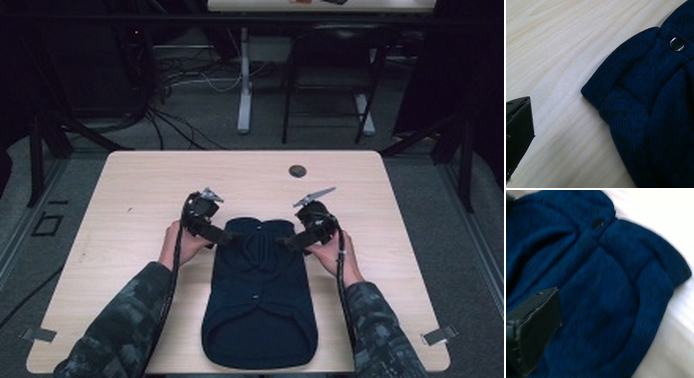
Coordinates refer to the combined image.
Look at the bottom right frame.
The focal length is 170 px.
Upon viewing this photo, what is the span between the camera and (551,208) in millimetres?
175

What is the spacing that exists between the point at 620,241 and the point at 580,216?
0.052 m

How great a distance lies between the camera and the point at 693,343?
0.387ft

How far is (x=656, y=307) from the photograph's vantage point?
4.55 inches

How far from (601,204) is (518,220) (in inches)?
3.30

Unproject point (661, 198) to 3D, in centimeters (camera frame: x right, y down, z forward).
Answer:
(6.4, -9.0, 17.1)

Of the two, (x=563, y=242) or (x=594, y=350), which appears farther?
(x=563, y=242)

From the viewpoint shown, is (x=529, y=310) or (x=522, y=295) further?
(x=522, y=295)

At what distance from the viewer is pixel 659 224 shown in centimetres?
16.1

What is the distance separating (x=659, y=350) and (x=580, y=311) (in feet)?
0.215

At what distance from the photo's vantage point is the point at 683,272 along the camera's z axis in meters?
0.133

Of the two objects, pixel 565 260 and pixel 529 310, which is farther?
pixel 565 260

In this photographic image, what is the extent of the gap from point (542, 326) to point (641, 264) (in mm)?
85

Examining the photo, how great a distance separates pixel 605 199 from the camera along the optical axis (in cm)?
17.2

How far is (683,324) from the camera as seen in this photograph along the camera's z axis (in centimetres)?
12.4

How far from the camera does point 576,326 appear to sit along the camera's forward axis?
4.89 inches

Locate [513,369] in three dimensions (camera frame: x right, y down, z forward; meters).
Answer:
(-0.031, 0.031, 0.065)
